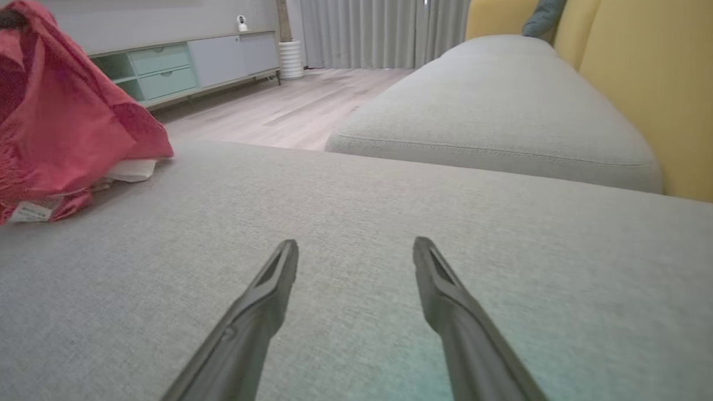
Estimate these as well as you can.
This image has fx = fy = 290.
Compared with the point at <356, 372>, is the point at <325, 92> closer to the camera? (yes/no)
no
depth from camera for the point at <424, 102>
roughly 0.59 m
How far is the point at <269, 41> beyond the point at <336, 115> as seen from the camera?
roughly 0.92 m
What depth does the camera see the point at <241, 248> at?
roughly 0.20 m
